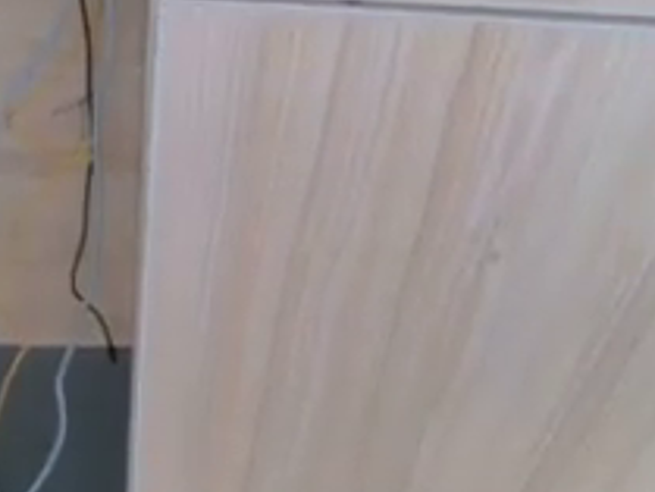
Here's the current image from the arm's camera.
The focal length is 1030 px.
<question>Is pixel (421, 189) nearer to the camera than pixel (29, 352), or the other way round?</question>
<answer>pixel (421, 189)</answer>
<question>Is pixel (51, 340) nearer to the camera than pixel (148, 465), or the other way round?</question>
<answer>pixel (148, 465)</answer>
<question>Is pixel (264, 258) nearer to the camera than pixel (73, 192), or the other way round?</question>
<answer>pixel (264, 258)</answer>
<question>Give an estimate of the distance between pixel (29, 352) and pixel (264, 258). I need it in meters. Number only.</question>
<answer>0.808</answer>
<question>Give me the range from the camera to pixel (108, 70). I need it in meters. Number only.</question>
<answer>1.131</answer>
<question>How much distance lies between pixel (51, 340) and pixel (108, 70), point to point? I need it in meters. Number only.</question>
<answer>0.451</answer>
